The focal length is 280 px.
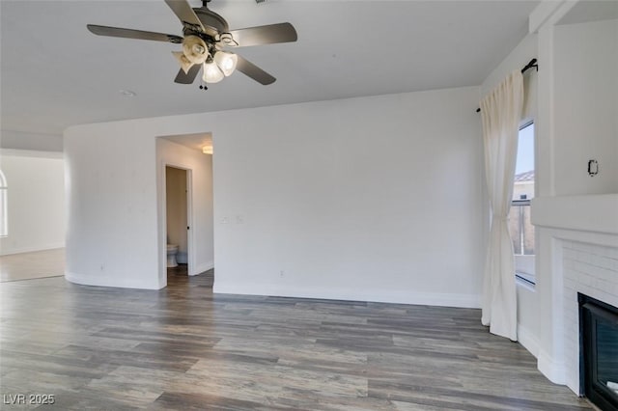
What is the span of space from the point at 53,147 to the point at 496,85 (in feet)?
26.8

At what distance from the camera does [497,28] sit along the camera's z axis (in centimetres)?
238

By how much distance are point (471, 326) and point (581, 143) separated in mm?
2065

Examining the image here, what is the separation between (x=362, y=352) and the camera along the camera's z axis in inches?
102

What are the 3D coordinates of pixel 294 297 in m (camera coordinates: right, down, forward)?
(-0.20, 1.35, 4.13)

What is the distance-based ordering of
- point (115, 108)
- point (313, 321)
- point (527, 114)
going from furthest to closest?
point (115, 108)
point (313, 321)
point (527, 114)

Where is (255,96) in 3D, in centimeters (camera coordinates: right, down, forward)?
(-73, -148, 385)

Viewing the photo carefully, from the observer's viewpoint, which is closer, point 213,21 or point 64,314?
point 213,21

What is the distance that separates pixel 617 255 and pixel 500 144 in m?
1.45

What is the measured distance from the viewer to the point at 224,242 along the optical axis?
4449mm

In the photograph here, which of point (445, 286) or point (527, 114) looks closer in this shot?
point (527, 114)

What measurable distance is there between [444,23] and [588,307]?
7.63 feet

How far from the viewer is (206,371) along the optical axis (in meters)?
2.32

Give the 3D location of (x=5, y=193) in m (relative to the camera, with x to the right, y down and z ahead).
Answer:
(-8.76, -0.35, 8.16)

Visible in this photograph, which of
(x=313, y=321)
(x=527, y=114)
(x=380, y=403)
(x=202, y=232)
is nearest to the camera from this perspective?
(x=380, y=403)

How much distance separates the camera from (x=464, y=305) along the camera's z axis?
3633 millimetres

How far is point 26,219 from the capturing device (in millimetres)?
8625

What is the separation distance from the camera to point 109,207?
194 inches

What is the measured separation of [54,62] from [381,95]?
3.69 m

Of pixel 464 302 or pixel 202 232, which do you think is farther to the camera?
pixel 202 232

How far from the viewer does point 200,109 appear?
4344 millimetres

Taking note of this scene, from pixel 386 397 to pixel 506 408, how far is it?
2.50 ft

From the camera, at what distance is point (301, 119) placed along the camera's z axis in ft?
13.6
